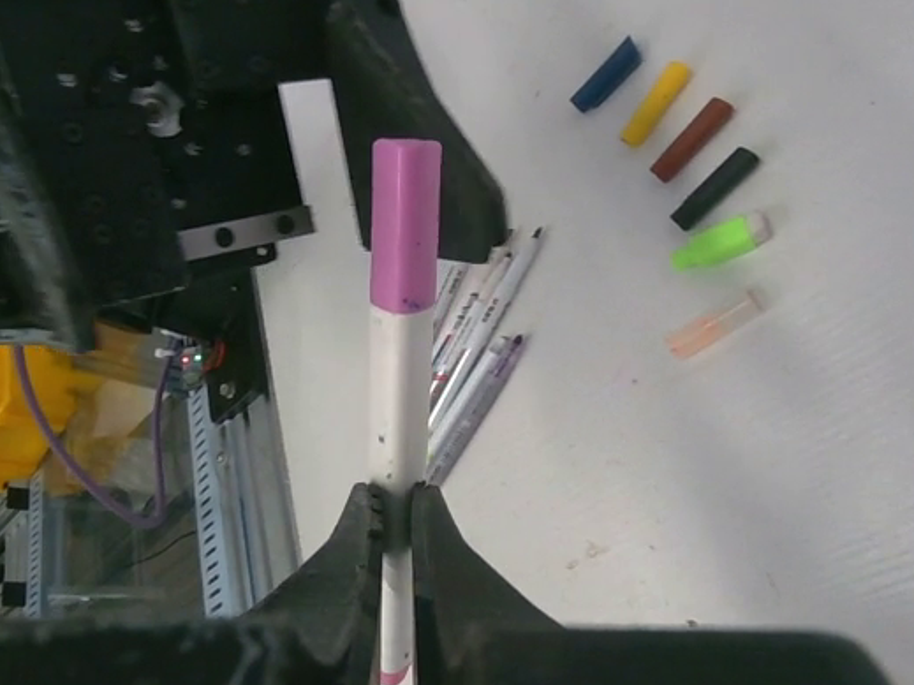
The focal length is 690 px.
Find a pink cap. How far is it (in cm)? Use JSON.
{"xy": [407, 164], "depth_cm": 11.7}
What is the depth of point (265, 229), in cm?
21.1
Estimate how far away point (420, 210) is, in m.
0.120
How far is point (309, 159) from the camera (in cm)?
56.3
